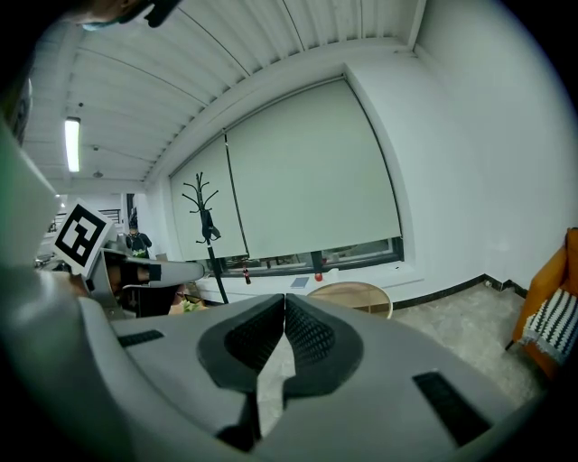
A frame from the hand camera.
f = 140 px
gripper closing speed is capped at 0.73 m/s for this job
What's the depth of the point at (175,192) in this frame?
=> 2.20 m
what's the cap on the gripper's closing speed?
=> it's capped at 0.73 m/s.
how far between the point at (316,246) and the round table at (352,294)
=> 0.58 m
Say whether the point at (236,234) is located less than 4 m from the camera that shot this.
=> Yes
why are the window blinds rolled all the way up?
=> they're not, the blinds are pulled down over most of the window.
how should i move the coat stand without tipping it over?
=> hold the pole, keep it upright
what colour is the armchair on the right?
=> orange
